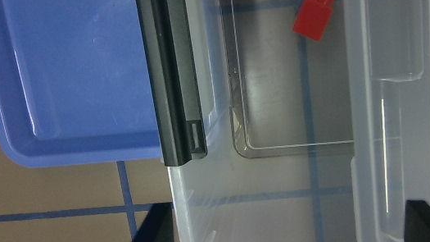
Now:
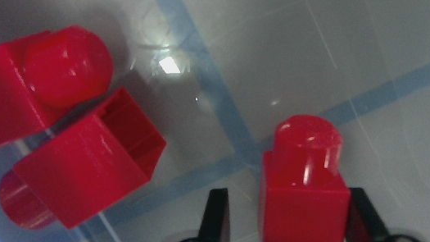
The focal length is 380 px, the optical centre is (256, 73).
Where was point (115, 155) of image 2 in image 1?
out of view
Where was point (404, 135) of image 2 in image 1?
[361, 14]
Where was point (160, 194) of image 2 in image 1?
[256, 4]
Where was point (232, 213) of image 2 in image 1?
[281, 23]
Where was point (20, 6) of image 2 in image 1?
out of view
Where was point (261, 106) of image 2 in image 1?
out of view
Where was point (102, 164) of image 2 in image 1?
out of view
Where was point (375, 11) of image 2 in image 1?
out of view
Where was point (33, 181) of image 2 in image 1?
out of view
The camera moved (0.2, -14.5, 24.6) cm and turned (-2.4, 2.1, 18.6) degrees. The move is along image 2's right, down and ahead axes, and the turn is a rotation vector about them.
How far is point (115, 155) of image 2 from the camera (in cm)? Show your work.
Match in image 1: out of view, so can't triangulate
Depth ≈ 12.9 cm
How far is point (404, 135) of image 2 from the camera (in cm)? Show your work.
Match in image 1: (361, 14)
Lens distortion: small
Without the rotation = (361, 14) rotated by (2.4, -2.1, -18.6) degrees = (320, -30)
Shift in y = -30 - 135 = -165 px
Pixels from centre = -30 - 73 = -103 px
Depth = (focal length * move down - pixels from centre * move ahead) / shift = (380 * (-14.5) - (-103) * 24.6) / (-165) = (-5510 - (-2533.8)) / (-165) = -2976.2 / (-165) = 18.0 cm
